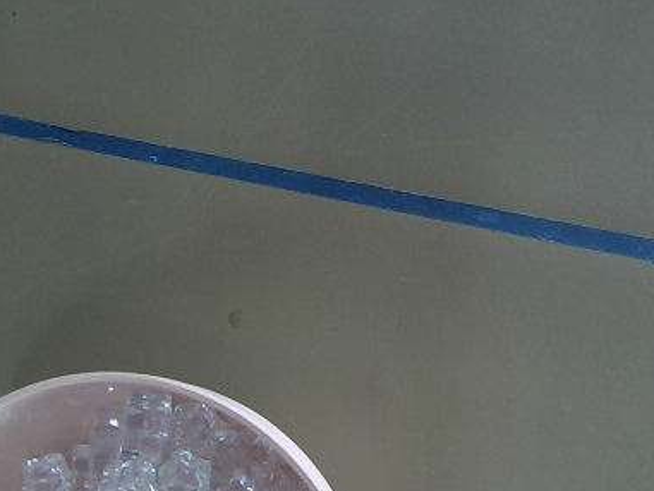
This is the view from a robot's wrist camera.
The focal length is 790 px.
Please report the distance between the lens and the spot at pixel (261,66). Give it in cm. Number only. 39.8
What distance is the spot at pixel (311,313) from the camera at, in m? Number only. 0.388
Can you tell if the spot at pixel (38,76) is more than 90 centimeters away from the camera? No.
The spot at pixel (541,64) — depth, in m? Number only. 0.374
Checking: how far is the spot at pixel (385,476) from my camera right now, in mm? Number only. 378
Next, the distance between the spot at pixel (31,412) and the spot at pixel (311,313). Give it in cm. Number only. 13.3
